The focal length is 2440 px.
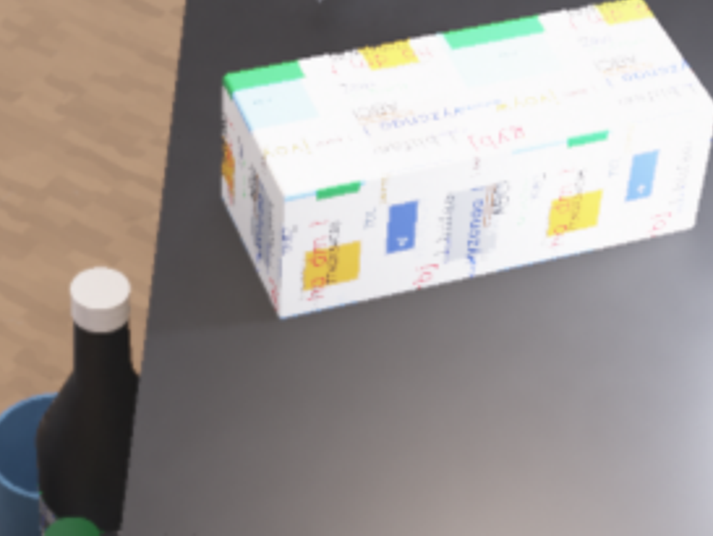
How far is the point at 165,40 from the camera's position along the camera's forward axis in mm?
1892

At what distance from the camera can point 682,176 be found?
3.255 ft

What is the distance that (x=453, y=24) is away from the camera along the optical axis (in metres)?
1.105

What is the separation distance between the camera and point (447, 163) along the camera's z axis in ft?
3.079

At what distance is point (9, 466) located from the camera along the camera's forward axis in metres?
1.520

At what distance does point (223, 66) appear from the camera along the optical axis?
1075 millimetres
